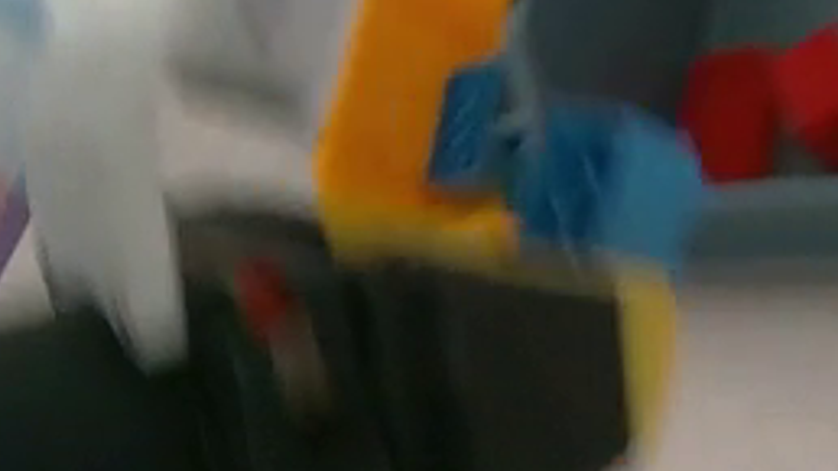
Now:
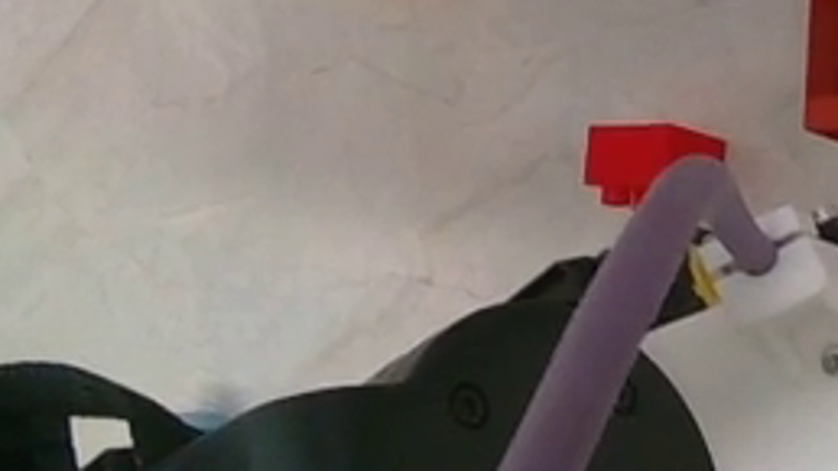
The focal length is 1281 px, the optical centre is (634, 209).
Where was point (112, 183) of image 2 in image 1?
hidden
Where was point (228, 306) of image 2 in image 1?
out of view
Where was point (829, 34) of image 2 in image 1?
out of view
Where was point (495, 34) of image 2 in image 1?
hidden
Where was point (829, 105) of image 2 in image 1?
out of view
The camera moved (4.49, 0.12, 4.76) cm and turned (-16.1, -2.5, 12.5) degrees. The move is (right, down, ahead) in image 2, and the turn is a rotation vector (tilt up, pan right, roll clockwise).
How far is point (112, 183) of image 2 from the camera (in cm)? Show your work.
Same point in image 1: hidden, so can't triangulate
Depth by eye ≈ 60.5 cm
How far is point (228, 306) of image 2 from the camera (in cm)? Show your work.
Same point in image 1: out of view, so can't triangulate
Depth by eye ≈ 54.2 cm
